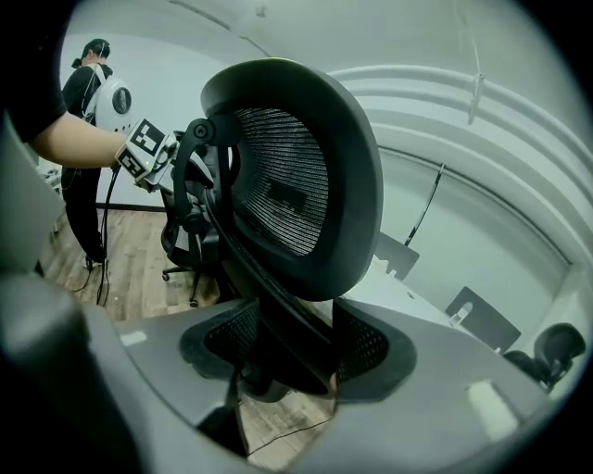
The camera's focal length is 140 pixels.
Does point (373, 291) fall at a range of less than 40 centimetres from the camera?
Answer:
No
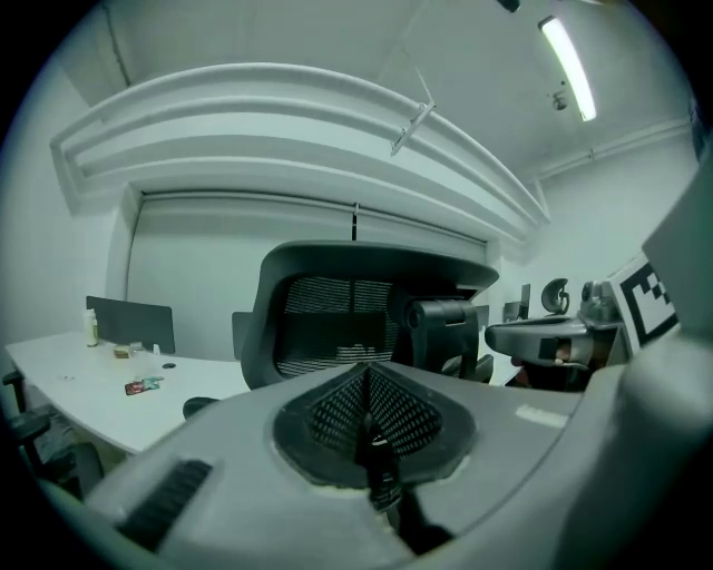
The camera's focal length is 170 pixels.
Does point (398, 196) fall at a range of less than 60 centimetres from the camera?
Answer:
No
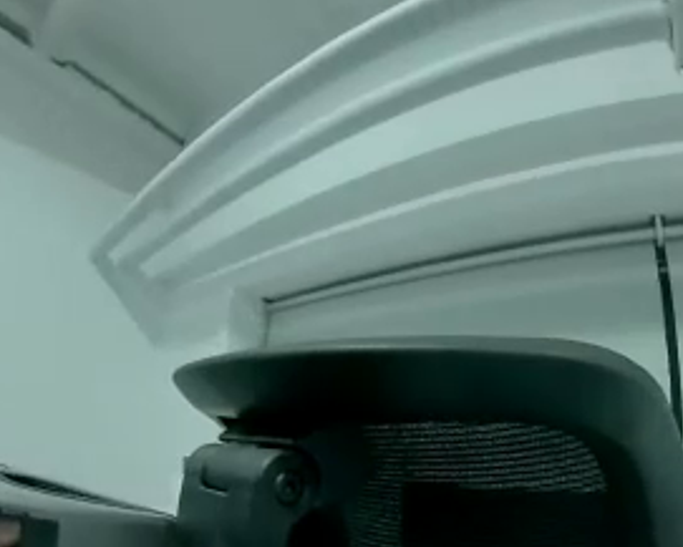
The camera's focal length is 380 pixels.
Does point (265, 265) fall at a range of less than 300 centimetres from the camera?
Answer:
Yes
